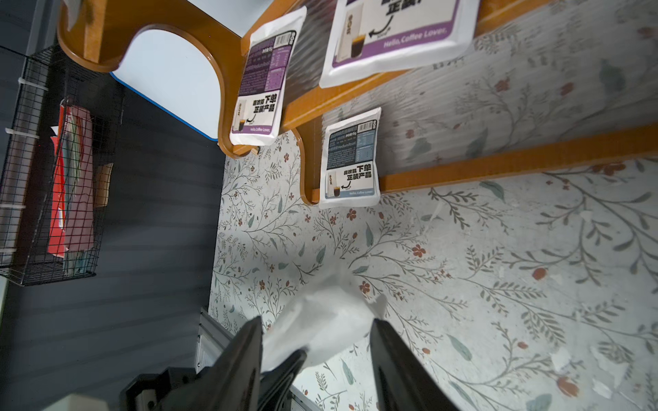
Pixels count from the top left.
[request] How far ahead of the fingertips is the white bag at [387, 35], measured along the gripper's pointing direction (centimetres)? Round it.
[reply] 10
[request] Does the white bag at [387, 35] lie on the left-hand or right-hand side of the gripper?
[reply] right
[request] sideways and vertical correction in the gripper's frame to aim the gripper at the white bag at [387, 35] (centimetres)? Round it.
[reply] right 4, up 11
